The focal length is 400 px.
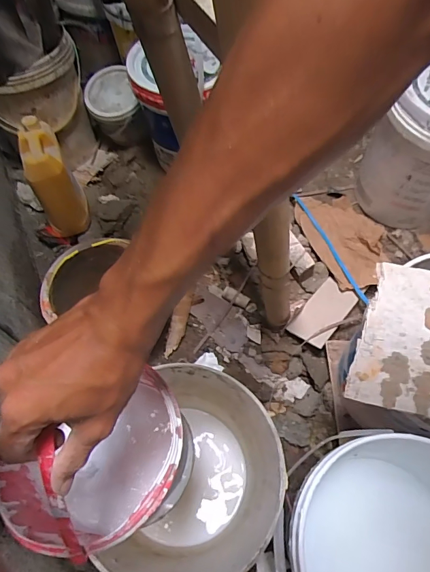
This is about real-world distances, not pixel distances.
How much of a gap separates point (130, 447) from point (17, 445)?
295mm

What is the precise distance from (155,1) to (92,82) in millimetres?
872

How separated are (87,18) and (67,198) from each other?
0.681m

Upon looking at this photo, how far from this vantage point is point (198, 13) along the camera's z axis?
0.504m

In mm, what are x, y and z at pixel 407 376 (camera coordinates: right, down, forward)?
(281, 132, 578)

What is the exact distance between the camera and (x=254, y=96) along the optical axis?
177 millimetres

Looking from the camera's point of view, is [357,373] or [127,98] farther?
[127,98]

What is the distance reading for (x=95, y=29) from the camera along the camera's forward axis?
1.333 meters

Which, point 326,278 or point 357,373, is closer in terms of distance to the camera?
point 357,373

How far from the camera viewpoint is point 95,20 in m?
1.309

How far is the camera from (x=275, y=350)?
1.010 meters

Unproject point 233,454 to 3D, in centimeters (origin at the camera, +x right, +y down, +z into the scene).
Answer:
(4.2, 39.3, 92.2)

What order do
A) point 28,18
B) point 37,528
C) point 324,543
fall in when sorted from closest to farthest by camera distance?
point 37,528
point 324,543
point 28,18

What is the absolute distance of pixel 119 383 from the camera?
256mm

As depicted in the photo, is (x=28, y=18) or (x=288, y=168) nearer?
(x=288, y=168)

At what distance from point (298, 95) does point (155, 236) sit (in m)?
0.101

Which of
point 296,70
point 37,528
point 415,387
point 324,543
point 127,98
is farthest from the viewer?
point 127,98

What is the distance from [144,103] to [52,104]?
305mm

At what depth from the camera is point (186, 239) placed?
0.705ft

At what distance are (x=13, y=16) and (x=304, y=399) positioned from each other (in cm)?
89.3

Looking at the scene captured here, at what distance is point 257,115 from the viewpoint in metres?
0.181

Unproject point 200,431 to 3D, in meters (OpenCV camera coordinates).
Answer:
(-0.035, 0.347, 0.940)

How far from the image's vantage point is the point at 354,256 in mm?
1062
